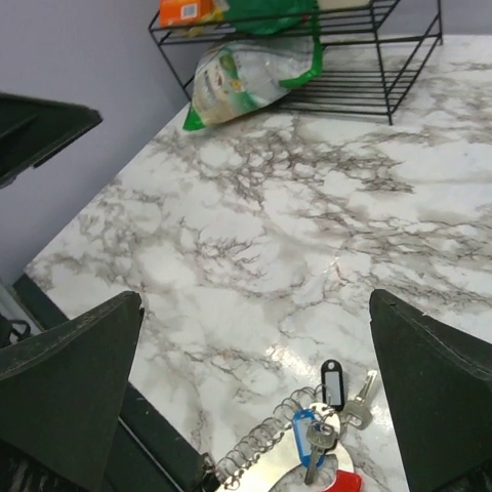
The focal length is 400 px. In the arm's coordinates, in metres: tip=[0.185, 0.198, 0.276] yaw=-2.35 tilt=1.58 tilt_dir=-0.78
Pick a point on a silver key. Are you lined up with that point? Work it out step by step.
Silver key: pixel (356, 412)
Spot straight below the gripper: (378, 462)
Error right in the picture ≈ -0.012 m
Error up in the picture ≈ 0.042 m
Picture right, in the arm's axes = (cos(yaw), sin(yaw)) = (cos(-2.35), sin(-2.35)) = (-0.703, -0.711)
Picture up, in the arm's axes = (-sin(yaw), cos(yaw)) = (0.711, -0.703)
Move = error right × picture right + error up × picture up = -0.012 × (-0.703, -0.711) + 0.042 × (0.711, -0.703) = (0.038, -0.021) m
Goal = tip + move = (0.185, 0.198) + (0.038, -0.021) = (0.223, 0.177) m
Distance to move = √(0.038² + (-0.021)²) = 0.043 m
Lined up (within 0.02 m)? 0.043 ≥ 0.02, so no
